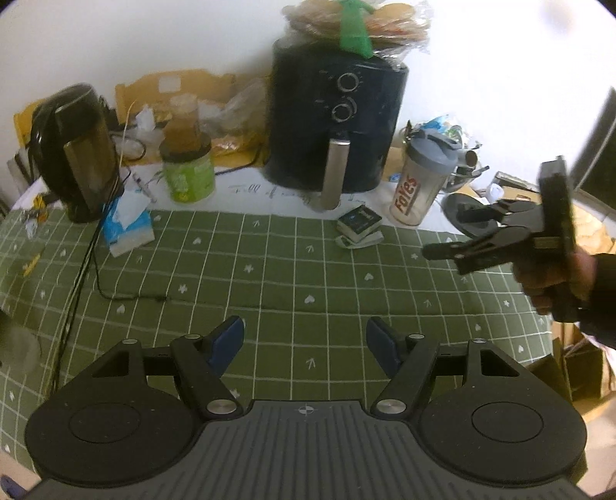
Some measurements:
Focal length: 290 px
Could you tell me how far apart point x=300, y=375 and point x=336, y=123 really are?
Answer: 370 millimetres.
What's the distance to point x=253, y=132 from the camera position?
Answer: 615 millimetres.
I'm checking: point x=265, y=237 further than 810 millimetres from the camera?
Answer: Nope.
